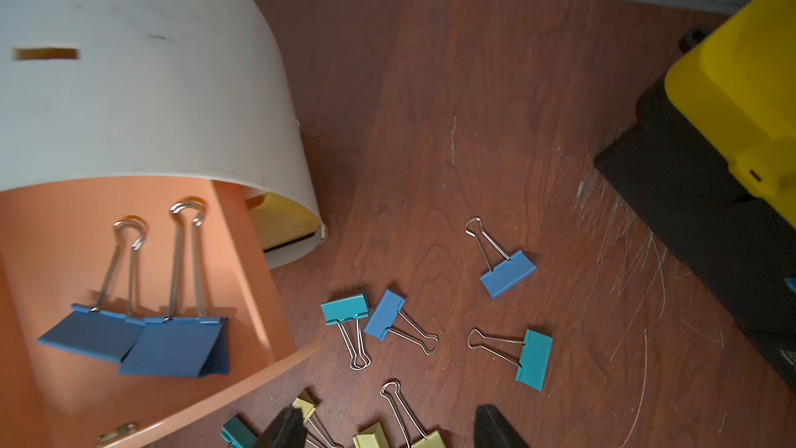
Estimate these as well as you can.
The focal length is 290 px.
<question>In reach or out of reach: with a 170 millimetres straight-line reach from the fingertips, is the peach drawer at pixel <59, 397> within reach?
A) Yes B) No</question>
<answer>B) No</answer>
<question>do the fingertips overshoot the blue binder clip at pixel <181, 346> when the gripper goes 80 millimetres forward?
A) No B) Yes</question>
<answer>B) Yes</answer>
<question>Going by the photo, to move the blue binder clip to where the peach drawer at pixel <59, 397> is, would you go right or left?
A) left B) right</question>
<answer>A) left</answer>
